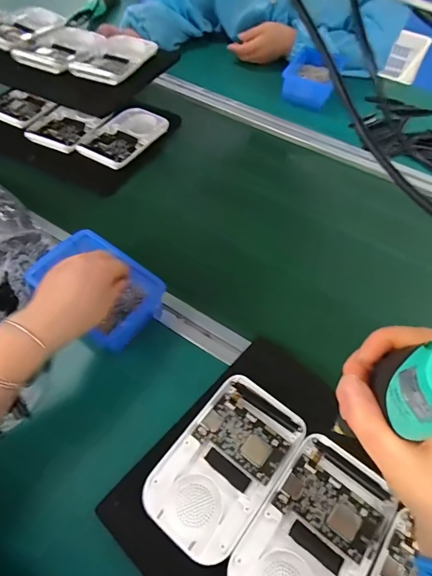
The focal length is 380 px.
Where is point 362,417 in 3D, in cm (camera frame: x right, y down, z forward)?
(7.8, 6.9, 20.2)

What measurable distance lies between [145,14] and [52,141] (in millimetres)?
423

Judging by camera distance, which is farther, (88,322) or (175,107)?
(175,107)

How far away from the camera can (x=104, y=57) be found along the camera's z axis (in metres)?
0.654

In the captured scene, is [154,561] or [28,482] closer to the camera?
[154,561]

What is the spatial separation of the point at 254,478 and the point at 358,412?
20.2 centimetres

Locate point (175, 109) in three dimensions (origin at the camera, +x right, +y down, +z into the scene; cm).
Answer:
(-7.1, -31.6, 66.8)

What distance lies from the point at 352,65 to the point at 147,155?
0.519 meters

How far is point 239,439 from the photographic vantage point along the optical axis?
1.254 feet

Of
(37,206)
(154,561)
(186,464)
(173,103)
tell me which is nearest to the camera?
(154,561)

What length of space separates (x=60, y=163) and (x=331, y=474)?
585mm

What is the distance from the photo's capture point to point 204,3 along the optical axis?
887 millimetres

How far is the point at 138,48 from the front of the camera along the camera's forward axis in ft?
2.216

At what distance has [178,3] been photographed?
846mm

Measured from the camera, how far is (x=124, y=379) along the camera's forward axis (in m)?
0.439

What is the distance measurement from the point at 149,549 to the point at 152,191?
18.78 inches

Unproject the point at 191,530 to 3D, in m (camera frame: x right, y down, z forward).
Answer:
(-0.022, 0.216, 0.338)

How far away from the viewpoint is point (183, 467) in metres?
0.368

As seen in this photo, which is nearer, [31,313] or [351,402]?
[351,402]

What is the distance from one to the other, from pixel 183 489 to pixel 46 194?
18.43 inches

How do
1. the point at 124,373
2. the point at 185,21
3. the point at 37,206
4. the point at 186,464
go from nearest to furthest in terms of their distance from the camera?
the point at 186,464
the point at 124,373
the point at 37,206
the point at 185,21

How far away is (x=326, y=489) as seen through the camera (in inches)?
14.12

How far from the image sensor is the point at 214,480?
1.194 feet
